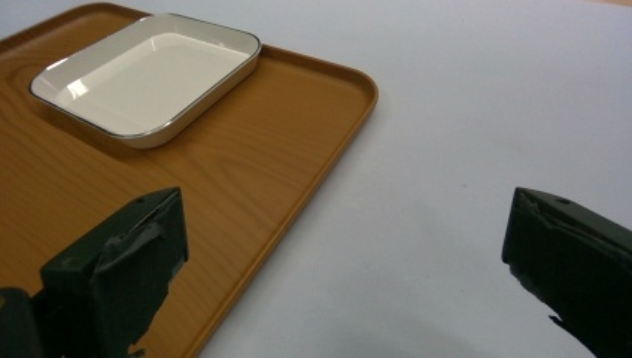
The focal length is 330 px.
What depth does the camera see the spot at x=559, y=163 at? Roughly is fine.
21 centimeters
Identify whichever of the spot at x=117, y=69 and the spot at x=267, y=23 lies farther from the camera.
The spot at x=267, y=23
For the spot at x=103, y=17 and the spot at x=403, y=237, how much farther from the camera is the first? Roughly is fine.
19 centimeters
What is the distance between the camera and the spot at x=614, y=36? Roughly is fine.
30 centimeters
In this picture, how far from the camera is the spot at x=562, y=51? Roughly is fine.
29 centimeters
